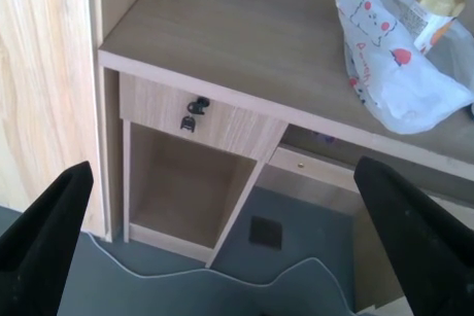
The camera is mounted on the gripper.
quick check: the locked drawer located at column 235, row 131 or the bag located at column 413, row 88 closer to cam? The bag.
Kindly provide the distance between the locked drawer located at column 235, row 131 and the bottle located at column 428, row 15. 0.344 m.
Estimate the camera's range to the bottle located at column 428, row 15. 0.523 m.
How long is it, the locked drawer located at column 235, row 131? 0.286 m.
